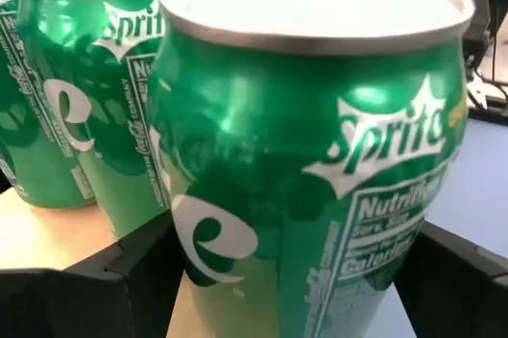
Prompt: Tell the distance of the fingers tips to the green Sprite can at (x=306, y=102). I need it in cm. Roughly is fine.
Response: Roughly 6cm.

